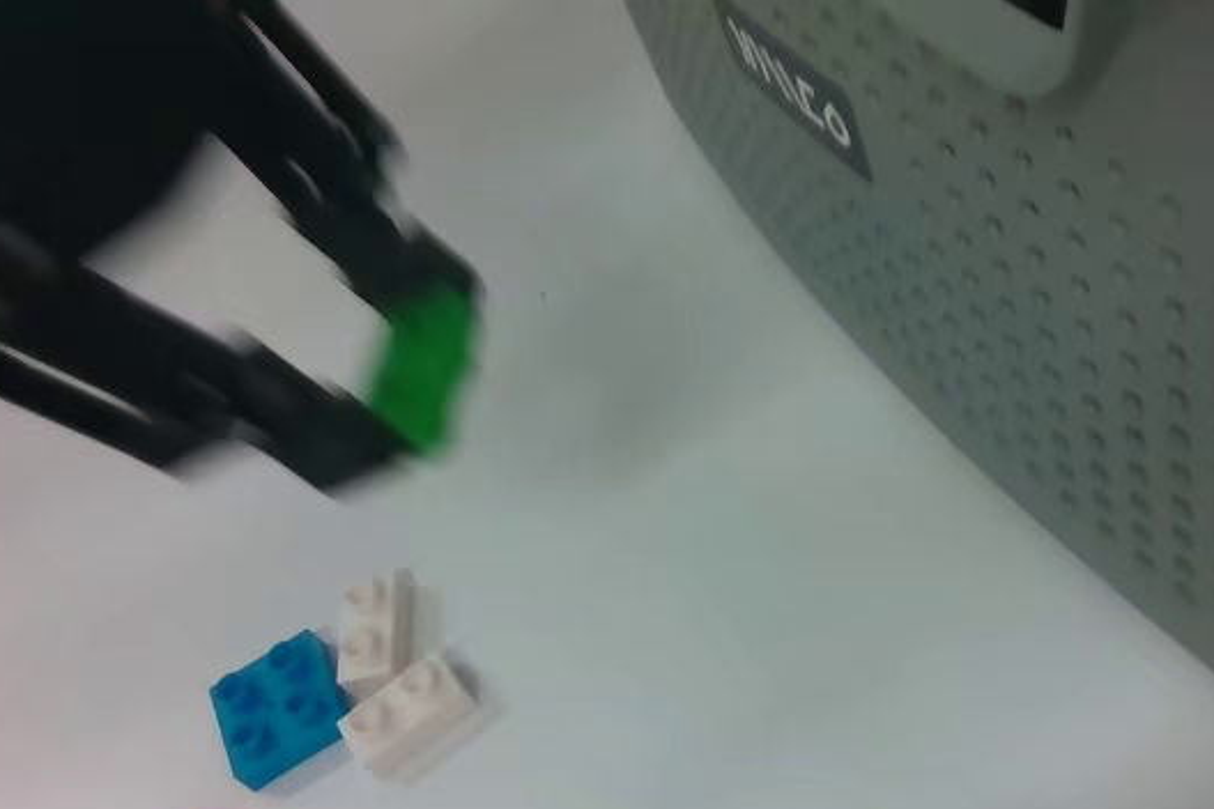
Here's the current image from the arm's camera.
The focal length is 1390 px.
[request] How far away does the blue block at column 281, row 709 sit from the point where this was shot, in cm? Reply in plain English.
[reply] Measured from the camera, the blue block at column 281, row 709 is 35.8 centimetres away.
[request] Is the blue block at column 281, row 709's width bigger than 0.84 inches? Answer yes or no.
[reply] yes
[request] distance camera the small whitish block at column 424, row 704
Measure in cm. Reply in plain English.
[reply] The distance between the lens and the small whitish block at column 424, row 704 is 34.7 centimetres.
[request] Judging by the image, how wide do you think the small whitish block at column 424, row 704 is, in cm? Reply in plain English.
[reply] Side to side, the width of the small whitish block at column 424, row 704 is about 1.8 centimetres.
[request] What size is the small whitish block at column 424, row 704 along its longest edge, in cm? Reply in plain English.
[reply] In the real world, the longest dimension of the small whitish block at column 424, row 704 is about 3.1 centimetres.
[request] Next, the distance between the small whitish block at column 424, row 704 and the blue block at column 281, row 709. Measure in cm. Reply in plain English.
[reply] Straight-line distance, the small whitish block at column 424, row 704 to the blue block at column 281, row 709: 4.0 centimetres.
